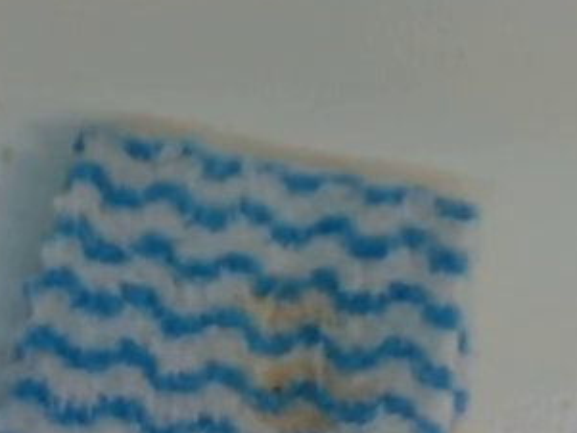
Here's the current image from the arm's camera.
Compute the depth of the woven cloth seen at (x=236, y=380) in camera coordinates.
0.281 m
Compute the depth of the point at (x=244, y=125) in camera coordinates.
0.321 m
Compute the depth of the point at (x=566, y=418) in camera coordinates.
0.304 m
Compute the depth of the point at (x=499, y=284) in camera coordinates.
0.316 m
Compute the depth of the point at (x=418, y=156) in camera coordinates.
0.326 m
Compute the depth of the point at (x=217, y=159) in camera coordinates.
0.304 m
